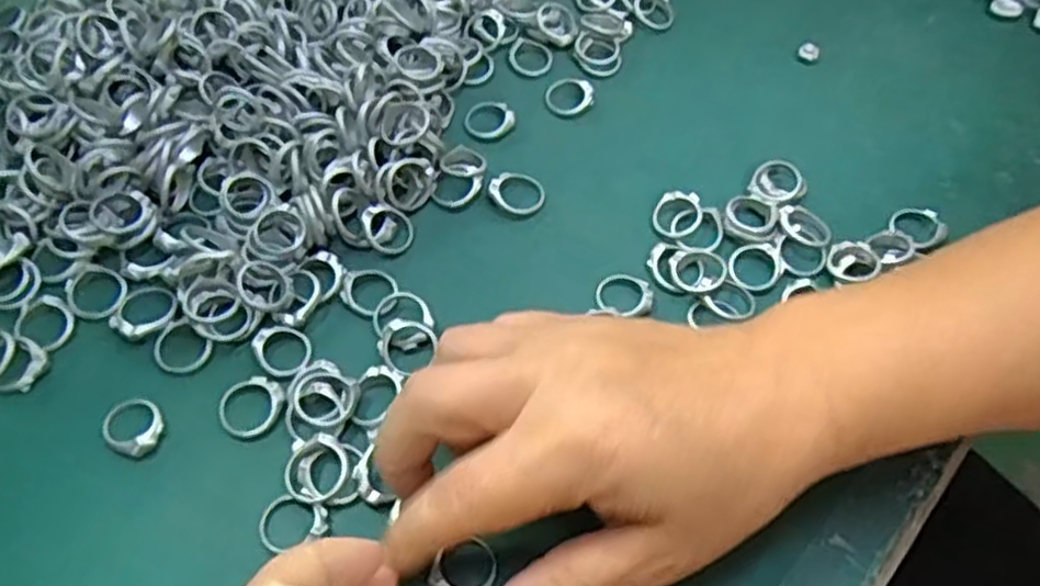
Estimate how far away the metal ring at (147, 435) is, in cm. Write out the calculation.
Endpoints: (101, 427), (165, 427)
Physical size ~ 2.2 cm
Apparent size = 165 - 101 = 64 px
Focal length ~ 820 px
Distance from the camera = focal length * physical size / apparent size = 820 * 2.2 / 64 = 28.2 cm
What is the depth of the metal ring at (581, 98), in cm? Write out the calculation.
Endpoints: (543, 98), (594, 98)
Physical size ~ 2.3 cm
Apparent size = 594 - 543 = 51 px
Distance from the camera = focal length * physical size / apparent size = 820 * 2.3 / 51 = 37.0 cm
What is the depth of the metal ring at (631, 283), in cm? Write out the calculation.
Endpoints: (594, 295), (654, 295)
Physical size ~ 2.3 cm
Apparent size = 654 - 594 = 60 px
Distance from the camera = focal length * physical size / apparent size = 820 * 2.3 / 60 = 31.4 cm
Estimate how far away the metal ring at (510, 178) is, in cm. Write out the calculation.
Endpoints: (488, 194), (546, 194)
Physical size ~ 2.4 cm
Apparent size = 546 - 488 = 58 px
Distance from the camera = focal length * physical size / apparent size = 820 * 2.4 / 58 = 33.9 cm
